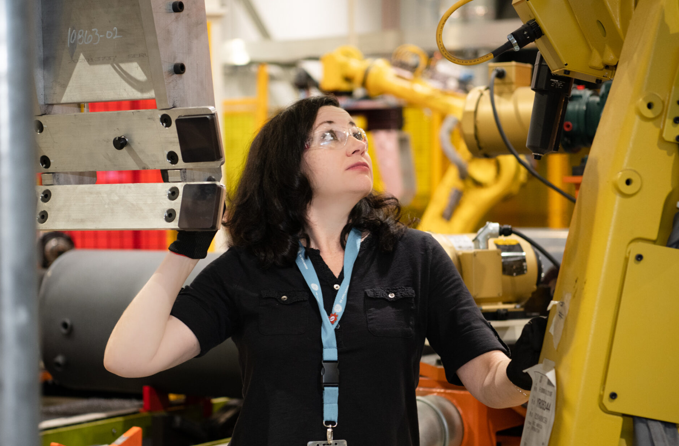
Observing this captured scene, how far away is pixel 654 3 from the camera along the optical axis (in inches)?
55.4

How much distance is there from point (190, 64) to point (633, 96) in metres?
0.81

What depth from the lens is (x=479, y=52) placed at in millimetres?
7986

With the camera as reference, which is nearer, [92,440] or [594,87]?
[594,87]

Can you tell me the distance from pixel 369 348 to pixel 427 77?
4.74 metres

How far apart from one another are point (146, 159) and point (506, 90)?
1.72 metres

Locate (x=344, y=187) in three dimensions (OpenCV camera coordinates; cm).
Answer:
(1, -7, 164)

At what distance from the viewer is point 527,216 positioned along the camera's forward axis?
24.6 feet

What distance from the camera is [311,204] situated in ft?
5.61

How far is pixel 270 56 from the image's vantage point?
912cm

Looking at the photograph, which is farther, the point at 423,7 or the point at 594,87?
the point at 423,7

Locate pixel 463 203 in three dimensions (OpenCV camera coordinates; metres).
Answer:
(0.83, -0.13, 5.32)

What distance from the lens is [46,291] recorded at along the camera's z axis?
300 cm

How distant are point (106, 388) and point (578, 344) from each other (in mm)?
2086

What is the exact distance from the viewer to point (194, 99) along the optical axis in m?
1.50

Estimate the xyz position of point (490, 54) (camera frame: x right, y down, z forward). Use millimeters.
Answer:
(325, -363, 1728)

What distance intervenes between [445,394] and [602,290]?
908mm

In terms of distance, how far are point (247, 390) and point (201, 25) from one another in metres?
0.73

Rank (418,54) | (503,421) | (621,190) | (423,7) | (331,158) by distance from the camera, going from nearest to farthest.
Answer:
(621,190) → (331,158) → (503,421) → (418,54) → (423,7)

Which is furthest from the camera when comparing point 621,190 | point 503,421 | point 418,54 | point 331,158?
point 418,54

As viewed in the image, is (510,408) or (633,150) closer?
(633,150)

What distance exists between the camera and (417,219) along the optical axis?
1.97m

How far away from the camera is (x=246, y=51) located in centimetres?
911
